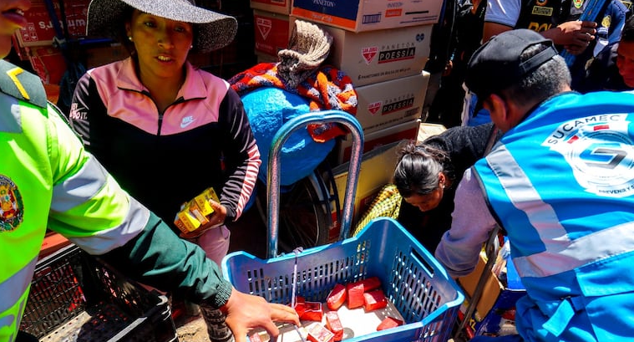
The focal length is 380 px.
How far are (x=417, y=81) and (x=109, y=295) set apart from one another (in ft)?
9.17

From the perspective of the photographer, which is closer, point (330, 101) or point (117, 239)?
point (117, 239)

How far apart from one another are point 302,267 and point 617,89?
3.22m

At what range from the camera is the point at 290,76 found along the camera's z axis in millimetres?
2569

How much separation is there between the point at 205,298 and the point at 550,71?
148 cm

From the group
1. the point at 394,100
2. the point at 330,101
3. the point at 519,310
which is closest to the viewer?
the point at 519,310

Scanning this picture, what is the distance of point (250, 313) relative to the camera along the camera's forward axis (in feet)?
4.25

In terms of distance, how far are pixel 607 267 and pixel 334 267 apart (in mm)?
1066

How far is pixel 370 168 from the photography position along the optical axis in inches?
117

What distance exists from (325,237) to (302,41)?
1.46 meters

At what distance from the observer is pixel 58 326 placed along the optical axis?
139 cm

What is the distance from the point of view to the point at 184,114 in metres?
1.78

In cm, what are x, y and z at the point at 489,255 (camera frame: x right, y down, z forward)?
(83, 41, 189)

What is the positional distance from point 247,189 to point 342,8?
4.99 ft

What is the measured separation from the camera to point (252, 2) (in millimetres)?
3410

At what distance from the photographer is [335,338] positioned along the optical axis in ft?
5.71

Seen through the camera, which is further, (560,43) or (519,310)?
(560,43)

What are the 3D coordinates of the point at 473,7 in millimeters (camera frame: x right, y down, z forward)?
(1535, -1619, 3785)

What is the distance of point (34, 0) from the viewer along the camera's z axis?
2416mm

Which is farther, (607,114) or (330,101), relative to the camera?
(330,101)

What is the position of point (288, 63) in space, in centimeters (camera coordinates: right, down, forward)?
(-20, -74, 259)

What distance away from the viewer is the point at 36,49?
2.57m

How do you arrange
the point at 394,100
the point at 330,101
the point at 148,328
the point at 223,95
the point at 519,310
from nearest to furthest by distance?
the point at 148,328
the point at 519,310
the point at 223,95
the point at 330,101
the point at 394,100
